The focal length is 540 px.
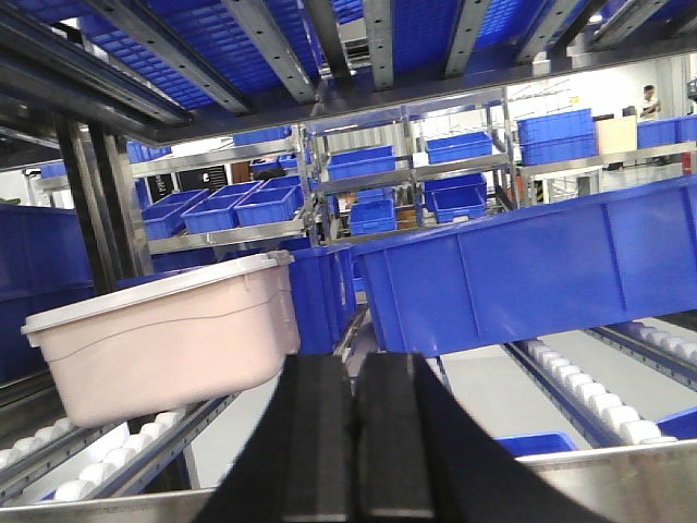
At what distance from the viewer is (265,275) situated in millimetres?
626

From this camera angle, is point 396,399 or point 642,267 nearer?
point 396,399

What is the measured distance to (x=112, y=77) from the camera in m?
0.877

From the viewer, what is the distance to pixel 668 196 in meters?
0.657

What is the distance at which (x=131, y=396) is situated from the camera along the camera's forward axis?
2.018ft

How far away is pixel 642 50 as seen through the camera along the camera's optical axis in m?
1.058

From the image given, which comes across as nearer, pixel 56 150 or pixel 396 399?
pixel 396 399

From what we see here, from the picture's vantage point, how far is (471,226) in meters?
0.685

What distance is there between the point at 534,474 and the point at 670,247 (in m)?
0.694

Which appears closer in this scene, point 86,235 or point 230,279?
point 230,279

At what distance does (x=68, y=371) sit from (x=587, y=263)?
647mm

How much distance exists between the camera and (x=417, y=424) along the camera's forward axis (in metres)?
0.092

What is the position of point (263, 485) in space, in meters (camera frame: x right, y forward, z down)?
(-0.012, 0.076, 0.034)

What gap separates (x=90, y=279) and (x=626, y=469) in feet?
3.940

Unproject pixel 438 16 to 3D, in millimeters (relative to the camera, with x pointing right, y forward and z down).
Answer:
(146, 872, -363)

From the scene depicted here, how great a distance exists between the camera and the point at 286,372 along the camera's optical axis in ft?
0.355

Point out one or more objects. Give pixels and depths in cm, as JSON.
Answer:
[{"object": "large blue crate", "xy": [522, 271], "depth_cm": 68.8}, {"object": "bin", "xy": [162, 331], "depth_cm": 60.0}]

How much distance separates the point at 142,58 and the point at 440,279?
585mm
